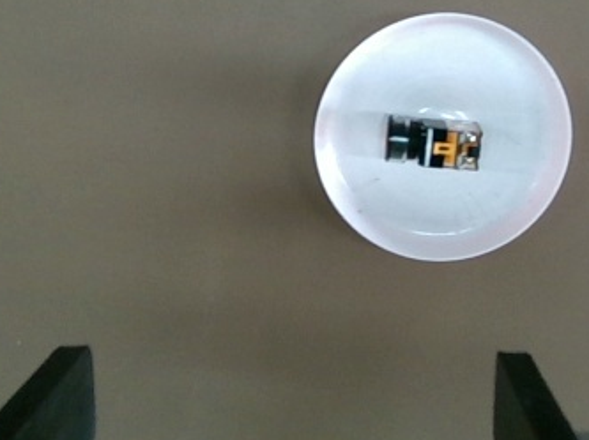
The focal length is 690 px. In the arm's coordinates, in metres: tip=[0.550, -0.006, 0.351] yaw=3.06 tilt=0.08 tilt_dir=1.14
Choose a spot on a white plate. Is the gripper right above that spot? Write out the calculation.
White plate: pixel (437, 64)
Going straight down, the gripper lands at: (338, 112)
Error right in the picture ≈ 0.071 m
Error up in the picture ≈ 0.035 m
Picture right, in the arm's axes = (cos(yaw), sin(yaw)) = (cos(3.06), sin(3.06)) = (-0.997, 0.082)
Picture up, in the arm's axes = (-sin(yaw), cos(yaw)) = (-0.082, -0.997)
Move = error right · picture right + error up · picture up = 0.071 · (-0.997, 0.082) + 0.035 · (-0.082, -0.997) = (-0.074, -0.029) m
New position = tip + move = (0.550, -0.006) + (-0.074, -0.029) = (0.476, -0.035) m
Distance to move = √((-0.074)² + (-0.029)²) = 0.079 m
Lined up (within 0.02 m)? 0.079 ≥ 0.02, so no
